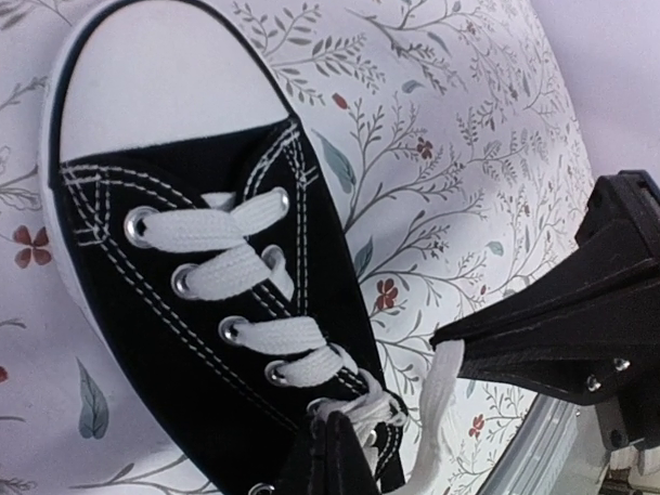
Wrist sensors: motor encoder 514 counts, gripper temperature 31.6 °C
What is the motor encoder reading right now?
The motor encoder reads 514 counts.
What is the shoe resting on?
A floral-patterned surface
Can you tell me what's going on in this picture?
A black gripper holds the end of a white lace on a black sneaker with a white toe cap, which lies on a floral-patterned surface.
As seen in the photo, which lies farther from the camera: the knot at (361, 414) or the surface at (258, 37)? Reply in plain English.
Seen from the camera, of the knot at (361, 414) and the surface at (258, 37) the further one is the surface at (258, 37).
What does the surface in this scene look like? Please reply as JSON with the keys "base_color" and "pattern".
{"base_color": "white", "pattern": "floral, with leafy stems and small red flowers"}
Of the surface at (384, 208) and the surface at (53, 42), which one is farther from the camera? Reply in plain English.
Ranking the surface at (53, 42) and the surface at (384, 208) by depth, the farther comes out as the surface at (384, 208).
